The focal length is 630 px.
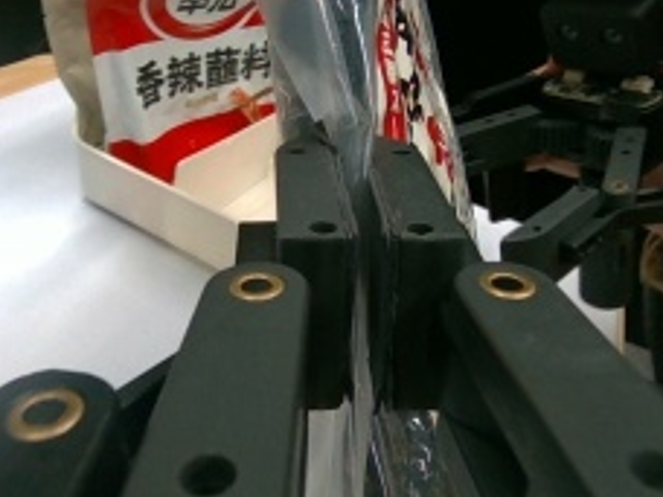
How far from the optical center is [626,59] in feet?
0.81

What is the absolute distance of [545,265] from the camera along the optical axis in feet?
0.64

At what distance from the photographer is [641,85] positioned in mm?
247

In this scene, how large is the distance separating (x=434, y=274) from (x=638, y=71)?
209 millimetres

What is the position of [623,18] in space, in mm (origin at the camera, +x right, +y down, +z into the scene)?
(110, -87, 238)

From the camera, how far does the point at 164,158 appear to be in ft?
1.30

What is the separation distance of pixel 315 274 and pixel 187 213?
29.9 cm

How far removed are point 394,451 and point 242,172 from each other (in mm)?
365

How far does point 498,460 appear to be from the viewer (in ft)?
0.25

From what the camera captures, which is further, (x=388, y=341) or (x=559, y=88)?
(x=559, y=88)

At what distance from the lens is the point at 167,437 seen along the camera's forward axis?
0.06 meters

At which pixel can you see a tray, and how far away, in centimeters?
(167, 199), 37.2 centimeters

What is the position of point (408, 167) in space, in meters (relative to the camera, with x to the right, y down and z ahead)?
(0.012, -0.013, 0.104)

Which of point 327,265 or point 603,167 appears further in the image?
point 603,167

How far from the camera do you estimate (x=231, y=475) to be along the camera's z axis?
0.174 ft

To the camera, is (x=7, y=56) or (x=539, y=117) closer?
(x=539, y=117)

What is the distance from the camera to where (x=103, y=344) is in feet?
1.08
